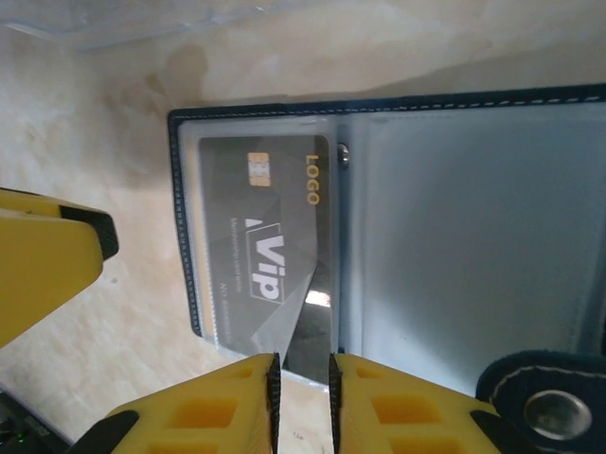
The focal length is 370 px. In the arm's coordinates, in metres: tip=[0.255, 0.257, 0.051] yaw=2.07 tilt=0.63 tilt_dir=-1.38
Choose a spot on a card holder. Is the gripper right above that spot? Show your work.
Card holder: at (464, 217)
Where the gripper would land: (374, 308)
Error right in the image ~ 0.025 m
Error up in the image ~ 0.035 m
Image right, in the arm's axes = (cos(yaw), sin(yaw)) = (cos(2.07), sin(2.07)) = (-0.479, 0.878)
Image up, in the arm's axes = (-sin(yaw), cos(yaw)) = (-0.878, -0.479)
Move = error right * image right + error up * image up = 0.025 * (-0.479, 0.878) + 0.035 * (-0.878, -0.479) = (-0.043, 0.005) m
New position = tip + move = (0.255, 0.257) + (-0.043, 0.005) = (0.212, 0.262) m
Distance to move = sqrt((-0.043)**2 + 0.005**2) = 0.043 m
Lined up (within 0.02 m)? 0.043 >= 0.02, so no
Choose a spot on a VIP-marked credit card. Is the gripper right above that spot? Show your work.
VIP-marked credit card: at (266, 194)
Where the gripper would land: (374, 308)
Error right in the image ~ -0.039 m
Error up in the image ~ 0.037 m
Image right, in the arm's axes = (cos(yaw), sin(yaw)) = (cos(2.07), sin(2.07)) = (-0.479, 0.878)
Image up, in the arm's axes = (-sin(yaw), cos(yaw)) = (-0.878, -0.479)
Move = error right * image right + error up * image up = -0.039 * (-0.479, 0.878) + 0.037 * (-0.878, -0.479) = (-0.014, -0.052) m
New position = tip + move = (0.255, 0.257) + (-0.014, -0.052) = (0.241, 0.205) m
Distance to move = sqrt((-0.014)**2 + (-0.052)**2) = 0.054 m
Lined up (within 0.02 m)? 0.054 >= 0.02, so no
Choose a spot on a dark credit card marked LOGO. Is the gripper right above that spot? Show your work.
Dark credit card marked LOGO: at (266, 238)
Where the gripper would land: (374, 308)
Error right in the image ~ -0.039 m
Error up in the image ~ 0.021 m
Image right, in the arm's axes = (cos(yaw), sin(yaw)) = (cos(2.07), sin(2.07)) = (-0.479, 0.878)
Image up, in the arm's axes = (-sin(yaw), cos(yaw)) = (-0.878, -0.479)
Move = error right * image right + error up * image up = -0.039 * (-0.479, 0.878) + 0.021 * (-0.878, -0.479) = (0.000, -0.044) m
New position = tip + move = (0.255, 0.257) + (0.000, -0.044) = (0.255, 0.213) m
Distance to move = sqrt(0.000**2 + (-0.044)**2) = 0.044 m
Lined up (within 0.02 m)? 0.044 >= 0.02, so no
